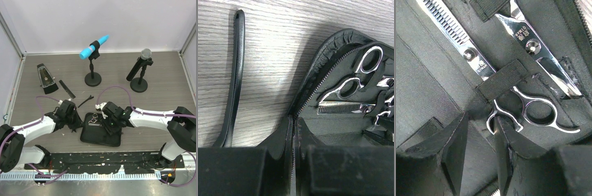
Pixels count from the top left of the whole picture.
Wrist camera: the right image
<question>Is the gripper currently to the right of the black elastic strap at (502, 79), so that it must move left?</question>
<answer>no</answer>
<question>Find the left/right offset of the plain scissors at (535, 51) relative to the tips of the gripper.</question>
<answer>right by 1.6 in</answer>
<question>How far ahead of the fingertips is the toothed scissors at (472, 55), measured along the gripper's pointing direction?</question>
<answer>0.9 in</answer>
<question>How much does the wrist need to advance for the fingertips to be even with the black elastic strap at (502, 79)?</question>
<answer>0.5 in</answer>
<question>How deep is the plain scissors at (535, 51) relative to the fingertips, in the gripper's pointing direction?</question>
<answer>0.7 in</answer>
